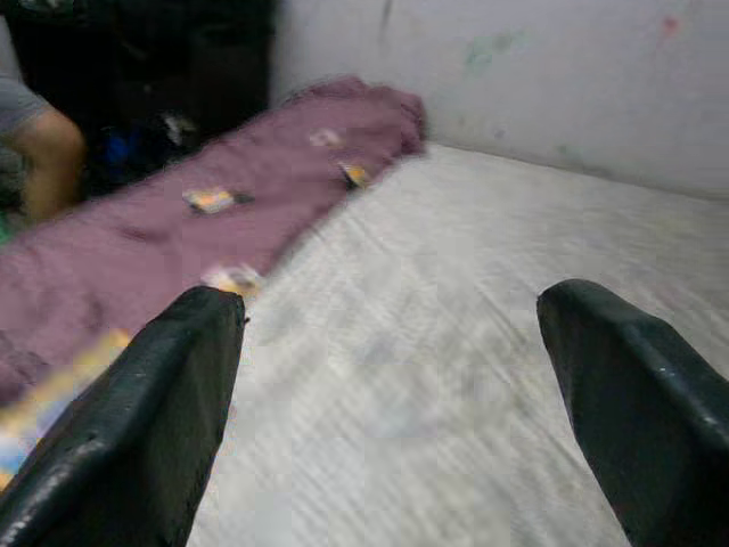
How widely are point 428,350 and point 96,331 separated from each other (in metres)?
0.407

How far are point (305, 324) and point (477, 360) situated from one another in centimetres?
23.1

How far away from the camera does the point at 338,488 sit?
1.424ft

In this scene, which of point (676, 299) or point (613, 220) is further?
point (613, 220)

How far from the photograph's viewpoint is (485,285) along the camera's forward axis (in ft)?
2.462

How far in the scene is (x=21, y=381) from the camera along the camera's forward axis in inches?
18.55

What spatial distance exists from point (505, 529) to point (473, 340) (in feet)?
0.846

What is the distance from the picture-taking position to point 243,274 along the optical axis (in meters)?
0.694

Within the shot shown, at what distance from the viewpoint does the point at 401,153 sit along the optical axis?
1202 millimetres

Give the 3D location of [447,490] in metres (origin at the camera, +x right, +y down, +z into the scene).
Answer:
(0.079, 0.211, 0.441)

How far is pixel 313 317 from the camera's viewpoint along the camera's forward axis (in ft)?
2.108

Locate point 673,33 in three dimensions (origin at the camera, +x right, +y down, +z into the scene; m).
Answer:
(0.711, -0.536, 1.070)

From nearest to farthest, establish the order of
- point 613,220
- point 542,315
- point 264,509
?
point 542,315
point 264,509
point 613,220

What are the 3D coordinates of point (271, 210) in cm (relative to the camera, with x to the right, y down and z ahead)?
(-17.0, -10.6, 86.0)

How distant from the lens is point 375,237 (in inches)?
33.45

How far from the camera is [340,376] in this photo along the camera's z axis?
0.553 m

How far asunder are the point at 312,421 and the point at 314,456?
4.2 centimetres

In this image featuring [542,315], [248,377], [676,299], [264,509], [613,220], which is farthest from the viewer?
[613,220]

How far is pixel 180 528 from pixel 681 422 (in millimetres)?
74

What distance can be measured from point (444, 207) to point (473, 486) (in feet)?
2.091

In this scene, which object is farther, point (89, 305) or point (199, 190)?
point (199, 190)

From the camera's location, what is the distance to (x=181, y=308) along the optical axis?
83 mm

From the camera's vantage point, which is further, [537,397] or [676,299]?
[676,299]
